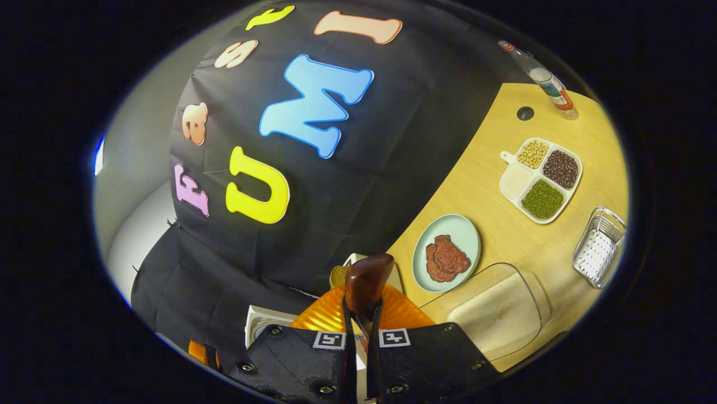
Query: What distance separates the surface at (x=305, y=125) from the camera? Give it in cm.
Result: ~49.5 centimetres
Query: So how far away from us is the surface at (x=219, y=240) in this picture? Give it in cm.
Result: ~70.2 centimetres
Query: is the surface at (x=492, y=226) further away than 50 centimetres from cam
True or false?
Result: False
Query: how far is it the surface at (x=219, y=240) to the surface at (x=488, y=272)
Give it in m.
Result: ~1.062 metres
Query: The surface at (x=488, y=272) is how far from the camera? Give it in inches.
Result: ~10.0 inches
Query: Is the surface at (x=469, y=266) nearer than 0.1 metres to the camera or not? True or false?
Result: False
